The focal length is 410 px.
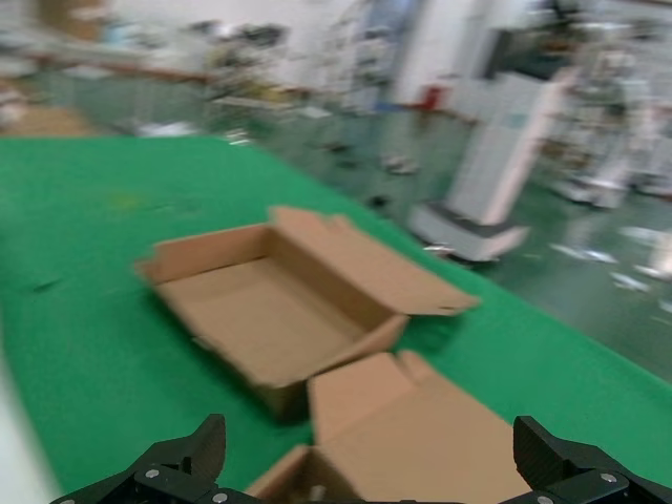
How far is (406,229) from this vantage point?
3.05 metres

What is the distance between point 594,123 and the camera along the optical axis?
15.198 feet

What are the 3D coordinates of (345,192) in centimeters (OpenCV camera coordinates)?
(6.4, -51.1, 342.2)

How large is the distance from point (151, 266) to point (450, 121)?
281.96 inches

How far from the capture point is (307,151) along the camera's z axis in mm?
4148

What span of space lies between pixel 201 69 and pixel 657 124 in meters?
5.55

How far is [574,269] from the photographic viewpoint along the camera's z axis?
122.21 inches

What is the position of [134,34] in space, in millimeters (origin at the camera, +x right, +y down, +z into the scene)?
(-1298, -1406, 2597)

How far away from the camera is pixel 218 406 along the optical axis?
14.83 inches

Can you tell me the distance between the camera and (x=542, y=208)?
14.224ft

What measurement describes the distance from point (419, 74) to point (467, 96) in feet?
2.87

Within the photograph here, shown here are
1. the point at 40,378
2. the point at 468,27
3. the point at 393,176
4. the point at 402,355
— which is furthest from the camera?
the point at 468,27

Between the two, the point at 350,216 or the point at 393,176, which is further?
the point at 393,176

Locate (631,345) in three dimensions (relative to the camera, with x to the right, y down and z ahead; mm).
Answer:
(1683, 526, 2334)

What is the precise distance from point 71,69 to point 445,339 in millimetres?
5251

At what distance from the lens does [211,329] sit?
0.46 m

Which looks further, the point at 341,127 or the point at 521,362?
the point at 341,127

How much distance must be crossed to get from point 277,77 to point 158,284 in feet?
17.30

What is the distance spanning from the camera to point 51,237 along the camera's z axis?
1.738ft

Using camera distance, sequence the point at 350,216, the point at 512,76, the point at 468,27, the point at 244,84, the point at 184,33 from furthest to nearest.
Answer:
the point at 468,27 > the point at 244,84 > the point at 184,33 > the point at 512,76 > the point at 350,216

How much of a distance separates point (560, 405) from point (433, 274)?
0.28m

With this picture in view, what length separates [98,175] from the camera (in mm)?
718

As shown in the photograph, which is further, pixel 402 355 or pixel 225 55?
pixel 225 55
